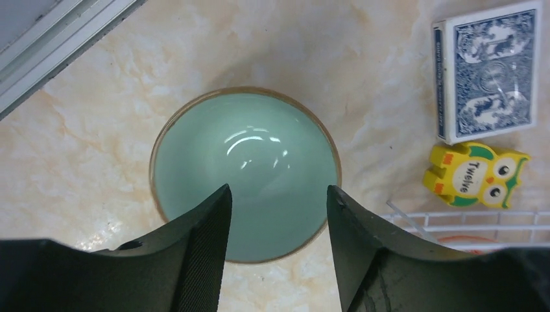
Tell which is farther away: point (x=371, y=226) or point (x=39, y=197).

point (x=39, y=197)

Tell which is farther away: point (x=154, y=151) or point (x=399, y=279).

point (x=154, y=151)

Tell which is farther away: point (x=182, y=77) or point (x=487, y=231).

point (x=487, y=231)

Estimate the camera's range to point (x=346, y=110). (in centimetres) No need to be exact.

22

